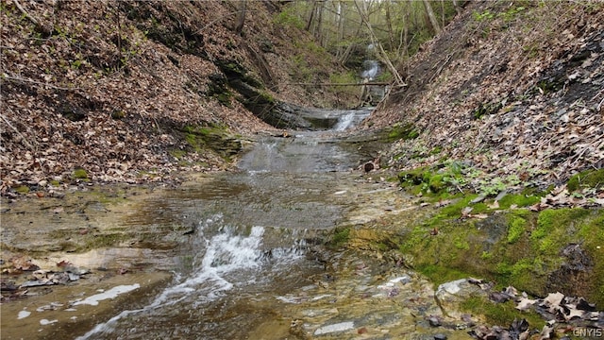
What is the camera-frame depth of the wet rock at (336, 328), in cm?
320.1
